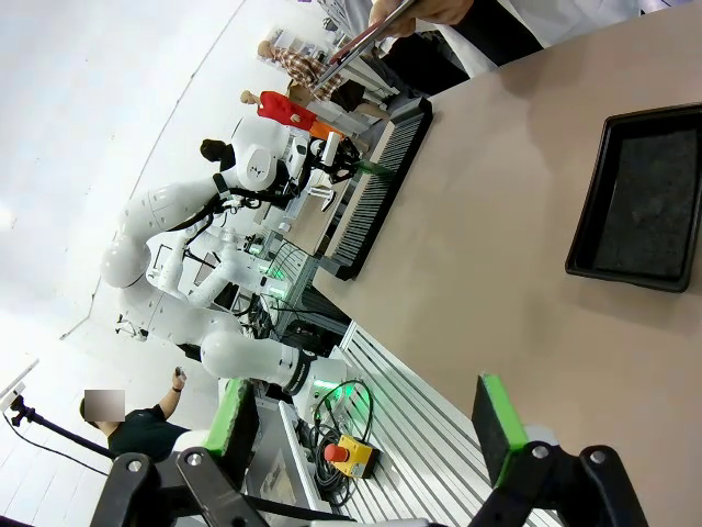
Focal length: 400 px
What depth does the camera see point <22, 276> at?

4.17 m.

How far is point <146, 352> from where the picture was taken?

4.77 m.

Quick one: point <47, 181> nearer the lens than point <561, 283>? Answer yes or no.

No.

please estimate depth for point <17, 169>

3.73 m.

distance camera point <42, 78>

3.47 m.

